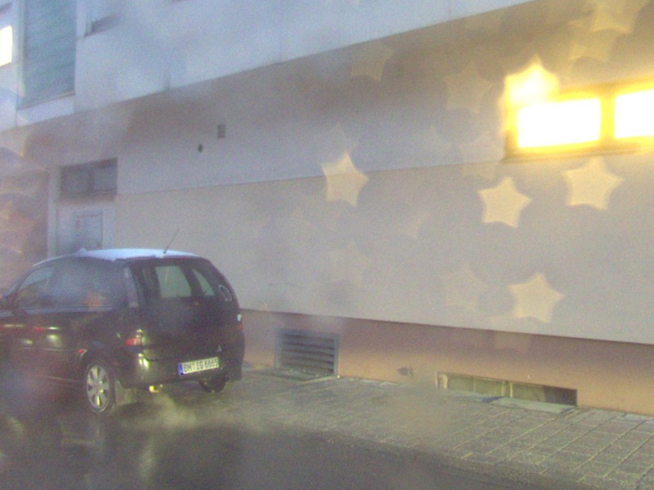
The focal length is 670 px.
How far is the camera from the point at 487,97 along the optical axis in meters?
7.58

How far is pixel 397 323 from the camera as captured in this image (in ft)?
27.0

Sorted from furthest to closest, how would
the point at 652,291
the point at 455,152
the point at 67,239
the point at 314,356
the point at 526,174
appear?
the point at 67,239
the point at 314,356
the point at 455,152
the point at 526,174
the point at 652,291

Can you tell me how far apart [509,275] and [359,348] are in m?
2.21

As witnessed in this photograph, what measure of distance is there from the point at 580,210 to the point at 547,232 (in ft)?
1.28

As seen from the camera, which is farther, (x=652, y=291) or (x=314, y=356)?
(x=314, y=356)

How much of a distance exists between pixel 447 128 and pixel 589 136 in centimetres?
164

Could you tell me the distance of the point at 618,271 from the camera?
6.66 m

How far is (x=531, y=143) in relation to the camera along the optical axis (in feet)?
23.9

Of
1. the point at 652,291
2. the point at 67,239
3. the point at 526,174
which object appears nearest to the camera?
the point at 652,291

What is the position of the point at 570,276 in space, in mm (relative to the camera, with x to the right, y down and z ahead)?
(2504, 312, 6932)

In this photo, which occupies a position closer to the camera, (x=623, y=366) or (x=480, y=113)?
(x=623, y=366)

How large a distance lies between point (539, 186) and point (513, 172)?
342mm

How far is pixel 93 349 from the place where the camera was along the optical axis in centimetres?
644

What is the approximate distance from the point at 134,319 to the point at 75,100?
21.7ft

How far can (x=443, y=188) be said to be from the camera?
786 centimetres

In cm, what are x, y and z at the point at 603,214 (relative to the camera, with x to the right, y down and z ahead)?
(276, -29, 675)

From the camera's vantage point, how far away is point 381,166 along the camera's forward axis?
8.45m

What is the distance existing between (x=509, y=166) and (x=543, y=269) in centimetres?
116

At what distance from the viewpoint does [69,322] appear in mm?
6728

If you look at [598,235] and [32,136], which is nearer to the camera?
[598,235]

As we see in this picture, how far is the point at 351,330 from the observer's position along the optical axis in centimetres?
867

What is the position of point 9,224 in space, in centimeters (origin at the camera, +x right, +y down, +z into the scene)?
(-789, -48, 1638)
